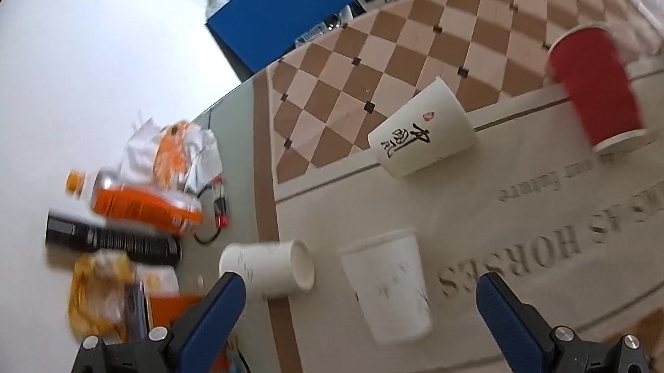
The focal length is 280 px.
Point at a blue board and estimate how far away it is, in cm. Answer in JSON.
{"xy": [261, 23], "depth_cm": 78.7}
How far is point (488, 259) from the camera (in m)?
0.25
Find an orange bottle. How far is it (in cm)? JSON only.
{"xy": [175, 213], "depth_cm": 36.2}
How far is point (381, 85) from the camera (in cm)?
34.4
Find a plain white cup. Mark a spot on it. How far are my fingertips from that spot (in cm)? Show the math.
Where the fingertips would meet: pixel (358, 265), depth ≈ 13.1 cm
Plain white cup: pixel (383, 269), depth ≈ 22.4 cm
Forward = object depth − fingertip depth = 22.4 − 13.1 = 9.3 cm
Right of the fingertips ≈ 2.1 cm
Down from the fingertips ≈ 2.8 cm
Straight-line distance = √(forward² + right² + down²) = √(9.3² + 2.1² + 2.8²) = 9.9 cm
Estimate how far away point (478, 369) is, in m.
0.22
